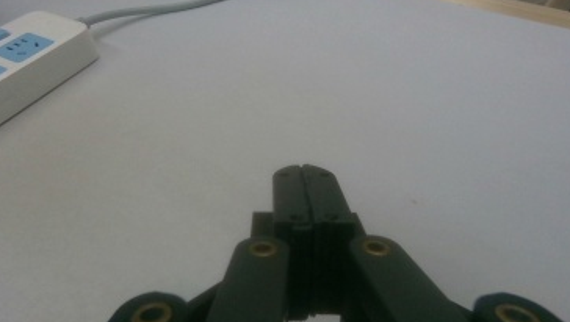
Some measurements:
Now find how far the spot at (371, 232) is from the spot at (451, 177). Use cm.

approx 7.2cm

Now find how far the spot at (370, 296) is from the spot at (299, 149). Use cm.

approx 18.0cm

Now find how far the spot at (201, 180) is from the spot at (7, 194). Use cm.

approx 12.2cm

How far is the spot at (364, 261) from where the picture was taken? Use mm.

Approximately 68mm.

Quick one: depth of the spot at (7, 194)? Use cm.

Maybe 20.5cm.

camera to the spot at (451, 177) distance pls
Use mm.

226mm from the camera.

